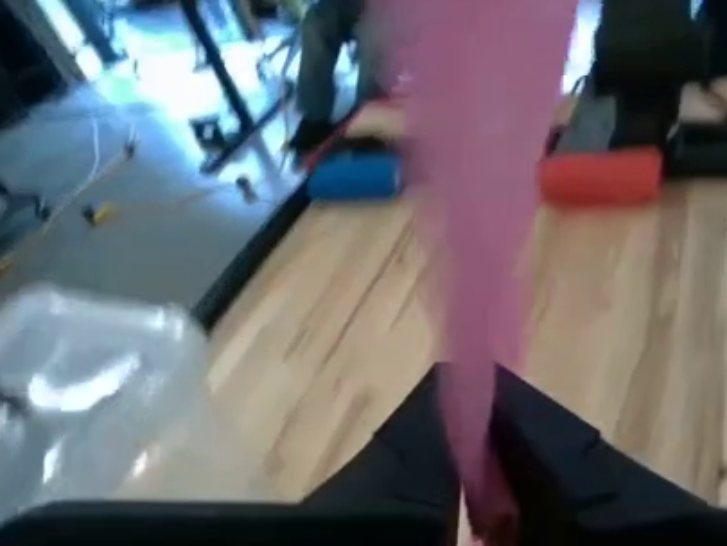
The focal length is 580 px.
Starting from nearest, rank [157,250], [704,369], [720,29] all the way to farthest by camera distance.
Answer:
[704,369], [720,29], [157,250]

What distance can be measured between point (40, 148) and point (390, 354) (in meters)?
4.686

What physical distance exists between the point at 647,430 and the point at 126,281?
252.8 cm

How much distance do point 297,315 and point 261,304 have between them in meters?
0.053

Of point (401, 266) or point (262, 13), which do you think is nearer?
point (401, 266)

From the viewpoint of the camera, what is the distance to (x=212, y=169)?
320.5cm

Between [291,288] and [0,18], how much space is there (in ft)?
16.341

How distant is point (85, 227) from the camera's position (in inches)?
123.63

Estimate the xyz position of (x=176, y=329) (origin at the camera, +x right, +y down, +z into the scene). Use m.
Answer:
(-0.107, 0.033, 0.339)

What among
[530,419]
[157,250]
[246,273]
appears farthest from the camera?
[157,250]

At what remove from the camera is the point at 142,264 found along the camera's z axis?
2.651m

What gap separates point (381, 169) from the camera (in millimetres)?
673

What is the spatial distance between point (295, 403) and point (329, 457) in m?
0.068

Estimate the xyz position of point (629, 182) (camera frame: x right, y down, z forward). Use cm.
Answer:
(24.5, -8.3, 52.2)

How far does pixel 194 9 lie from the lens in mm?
2916

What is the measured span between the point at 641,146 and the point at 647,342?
20.5 cm

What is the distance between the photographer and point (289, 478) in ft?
1.427

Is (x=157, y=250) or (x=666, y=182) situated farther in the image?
(x=157, y=250)

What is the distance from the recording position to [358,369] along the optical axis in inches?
19.57

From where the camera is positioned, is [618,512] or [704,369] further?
[704,369]

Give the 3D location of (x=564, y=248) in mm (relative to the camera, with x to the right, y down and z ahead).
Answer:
(186, -22, 526)

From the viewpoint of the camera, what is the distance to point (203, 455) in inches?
14.63

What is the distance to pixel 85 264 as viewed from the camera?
282.1cm
